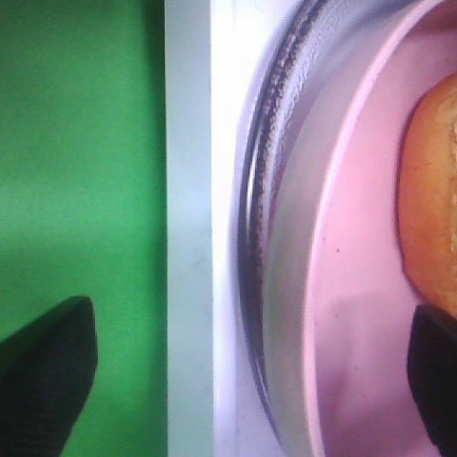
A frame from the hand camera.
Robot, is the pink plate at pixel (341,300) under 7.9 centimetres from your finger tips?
yes
